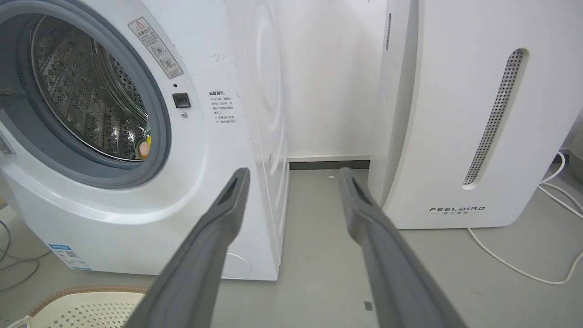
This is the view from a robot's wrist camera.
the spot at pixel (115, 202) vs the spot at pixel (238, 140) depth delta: 0.126 meters
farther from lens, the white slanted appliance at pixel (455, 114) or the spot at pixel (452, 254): The spot at pixel (452, 254)
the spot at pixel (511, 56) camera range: 0.379 meters
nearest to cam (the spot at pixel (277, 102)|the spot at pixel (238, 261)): The spot at pixel (238, 261)
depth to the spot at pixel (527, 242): 0.598 meters
